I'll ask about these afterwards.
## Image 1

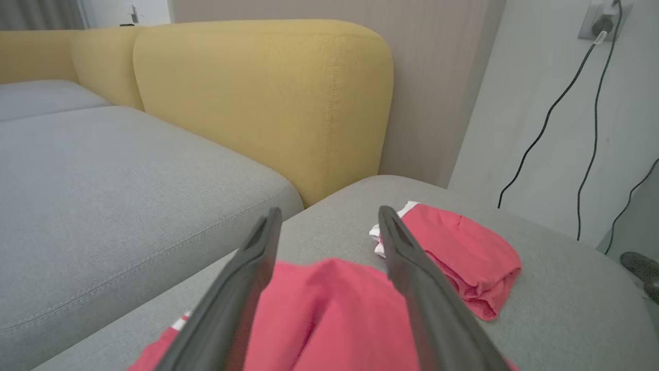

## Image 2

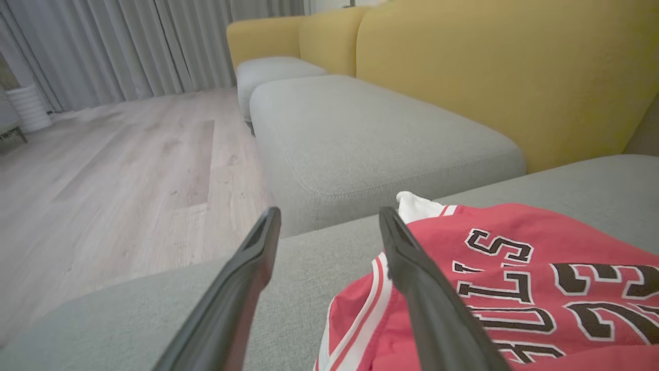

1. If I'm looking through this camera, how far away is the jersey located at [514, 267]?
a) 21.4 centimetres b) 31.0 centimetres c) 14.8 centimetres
a
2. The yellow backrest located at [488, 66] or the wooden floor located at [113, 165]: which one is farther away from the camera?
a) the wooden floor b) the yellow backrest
a
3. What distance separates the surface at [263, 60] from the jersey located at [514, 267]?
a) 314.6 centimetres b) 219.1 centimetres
b
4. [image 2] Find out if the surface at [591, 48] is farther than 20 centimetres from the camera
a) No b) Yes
b
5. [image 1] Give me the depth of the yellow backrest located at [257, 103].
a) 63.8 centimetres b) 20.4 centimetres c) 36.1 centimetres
a
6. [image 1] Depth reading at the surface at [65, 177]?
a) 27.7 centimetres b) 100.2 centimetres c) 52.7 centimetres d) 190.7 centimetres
c
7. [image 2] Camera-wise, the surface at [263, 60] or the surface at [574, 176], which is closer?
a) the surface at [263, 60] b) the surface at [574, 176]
b
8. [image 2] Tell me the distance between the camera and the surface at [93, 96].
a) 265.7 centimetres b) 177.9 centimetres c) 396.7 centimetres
a
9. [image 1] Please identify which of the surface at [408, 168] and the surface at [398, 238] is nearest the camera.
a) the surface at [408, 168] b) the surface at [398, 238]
b
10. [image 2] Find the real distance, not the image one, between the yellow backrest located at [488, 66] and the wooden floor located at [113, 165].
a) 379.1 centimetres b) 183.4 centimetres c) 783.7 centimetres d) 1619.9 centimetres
b
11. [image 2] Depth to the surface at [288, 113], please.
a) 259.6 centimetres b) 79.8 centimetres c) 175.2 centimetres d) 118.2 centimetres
b
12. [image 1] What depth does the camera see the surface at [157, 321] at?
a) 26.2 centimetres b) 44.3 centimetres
a
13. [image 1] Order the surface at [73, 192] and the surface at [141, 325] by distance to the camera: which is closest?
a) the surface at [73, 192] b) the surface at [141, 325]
b
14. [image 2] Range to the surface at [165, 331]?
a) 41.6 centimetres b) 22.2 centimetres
b
